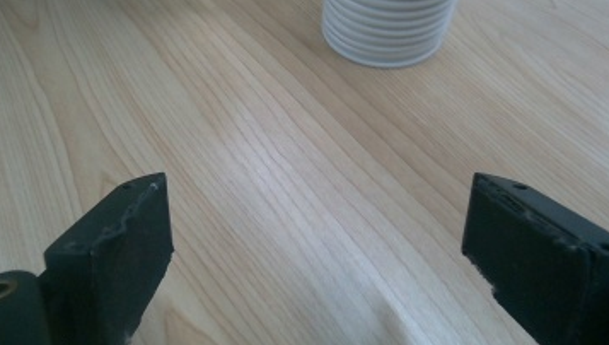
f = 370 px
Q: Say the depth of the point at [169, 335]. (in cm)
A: 13.3 cm.
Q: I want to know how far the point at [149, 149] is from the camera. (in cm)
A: 17.8 cm.
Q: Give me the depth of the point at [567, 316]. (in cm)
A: 6.9 cm.
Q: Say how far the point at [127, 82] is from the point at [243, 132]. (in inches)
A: 3.0 in.
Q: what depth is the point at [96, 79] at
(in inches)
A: 8.0 in.
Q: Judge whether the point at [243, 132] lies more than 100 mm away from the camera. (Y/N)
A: Y.
